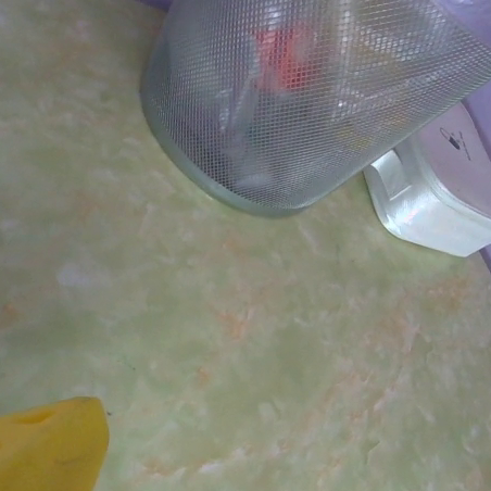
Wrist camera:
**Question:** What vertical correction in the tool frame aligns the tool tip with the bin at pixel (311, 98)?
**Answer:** 2.5 centimetres up

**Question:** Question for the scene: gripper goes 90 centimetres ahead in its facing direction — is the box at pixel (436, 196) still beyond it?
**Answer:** No

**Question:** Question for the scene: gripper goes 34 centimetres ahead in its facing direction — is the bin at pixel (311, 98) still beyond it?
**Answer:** No

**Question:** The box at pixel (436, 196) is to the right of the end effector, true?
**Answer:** Yes

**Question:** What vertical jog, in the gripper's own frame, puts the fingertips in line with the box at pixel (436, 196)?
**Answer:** 10.2 centimetres down

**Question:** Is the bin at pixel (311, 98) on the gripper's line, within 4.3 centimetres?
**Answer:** Yes

